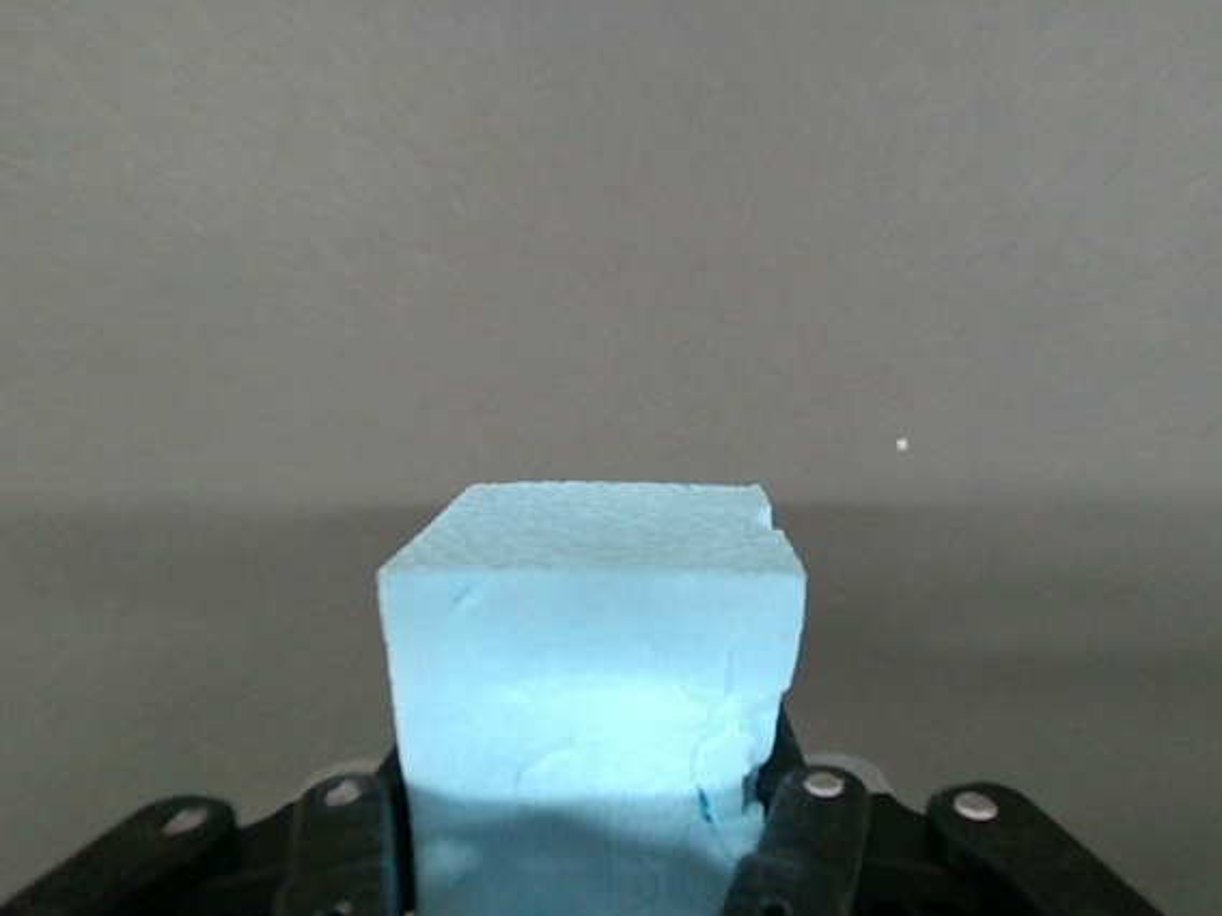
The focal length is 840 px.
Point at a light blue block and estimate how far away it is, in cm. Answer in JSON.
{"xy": [591, 636], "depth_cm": 11.3}
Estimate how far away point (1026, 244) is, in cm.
23.8
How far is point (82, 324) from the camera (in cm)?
24.2
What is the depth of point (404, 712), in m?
0.114
